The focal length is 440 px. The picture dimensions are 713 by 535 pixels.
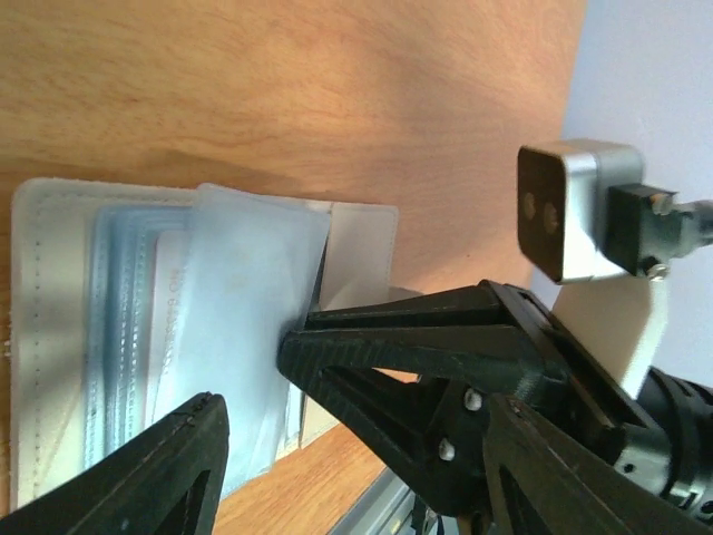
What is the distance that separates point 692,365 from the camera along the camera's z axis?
1.898 feet

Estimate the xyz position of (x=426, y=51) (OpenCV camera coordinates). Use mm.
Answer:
(36, -104, 211)

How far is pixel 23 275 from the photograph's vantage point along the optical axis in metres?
0.088

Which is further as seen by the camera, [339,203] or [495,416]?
[339,203]

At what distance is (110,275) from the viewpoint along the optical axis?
0.098m

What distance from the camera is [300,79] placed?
14.3 centimetres

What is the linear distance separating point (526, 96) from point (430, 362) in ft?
1.094

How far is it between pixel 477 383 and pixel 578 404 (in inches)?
1.16

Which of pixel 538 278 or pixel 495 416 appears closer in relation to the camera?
pixel 495 416

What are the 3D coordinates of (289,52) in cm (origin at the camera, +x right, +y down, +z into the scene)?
(-2.0, -6.6, 13.6)

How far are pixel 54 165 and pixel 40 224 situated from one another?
0.012 metres

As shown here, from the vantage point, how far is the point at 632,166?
0.122m

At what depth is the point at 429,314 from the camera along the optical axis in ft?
0.511

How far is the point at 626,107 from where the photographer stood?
558 millimetres

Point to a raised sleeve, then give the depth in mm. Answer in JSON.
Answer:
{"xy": [240, 312], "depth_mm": 129}

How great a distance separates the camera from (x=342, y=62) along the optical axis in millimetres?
159

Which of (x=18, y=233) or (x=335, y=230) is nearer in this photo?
(x=18, y=233)

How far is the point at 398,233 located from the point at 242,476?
5.29 inches

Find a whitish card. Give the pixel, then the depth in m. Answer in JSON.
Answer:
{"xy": [169, 292], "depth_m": 0.108}
